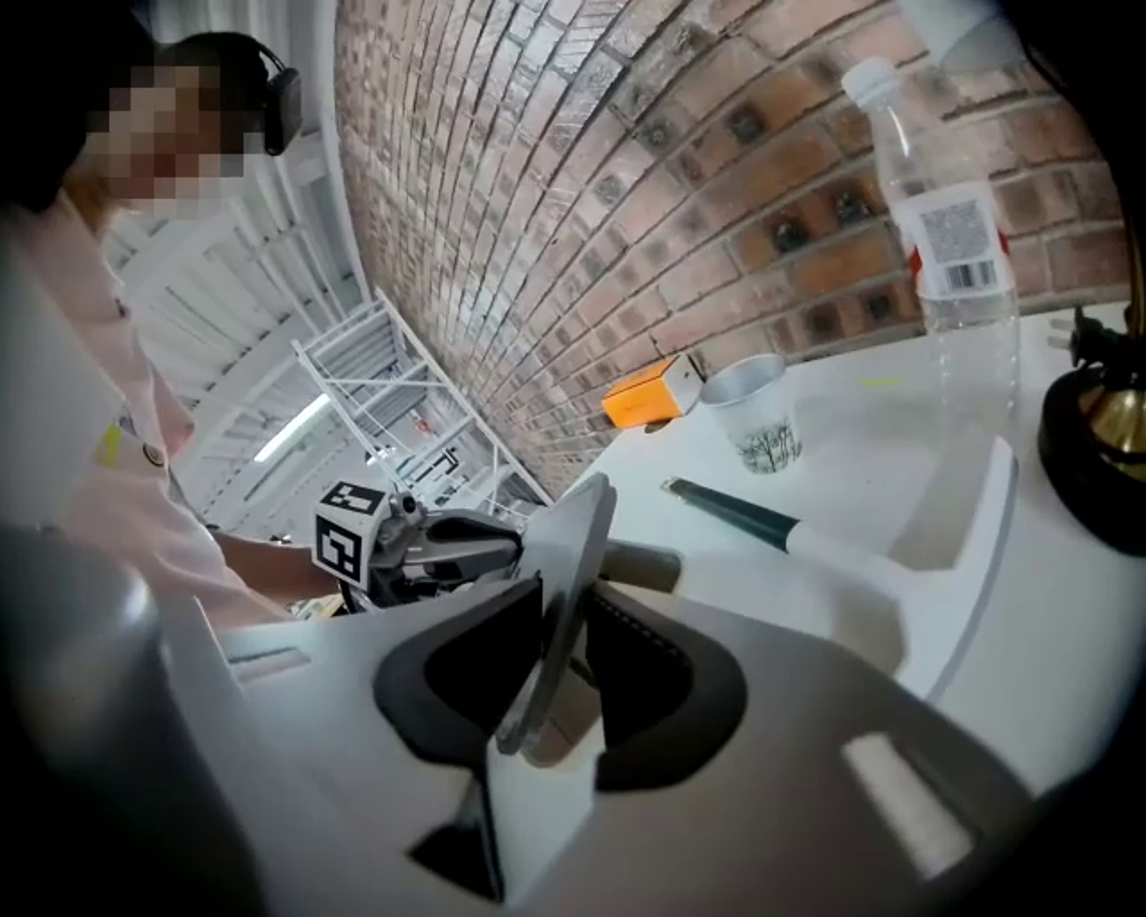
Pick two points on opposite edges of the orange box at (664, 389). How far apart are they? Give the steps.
Physical span ≈ 18.8 cm
Opposite edges: (606, 415), (702, 374)
Span in the image = √((702 - 606)² + (415 - 374)²) = 104 px
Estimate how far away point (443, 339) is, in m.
1.193
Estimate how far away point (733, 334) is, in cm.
34.4
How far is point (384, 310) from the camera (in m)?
1.323
